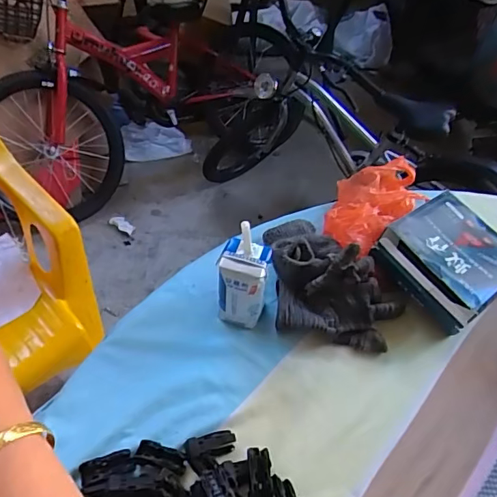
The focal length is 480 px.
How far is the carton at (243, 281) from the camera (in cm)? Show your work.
Edge pixels: (248, 222), (235, 325)
Real span ≈ 11.3 cm
Span in the image = √((248 - 235)² + (325 - 222)²) = 104 px
Distance from the camera = focal length × real span / span in the image = 480 × 11.3 / 104 = 52.2 cm
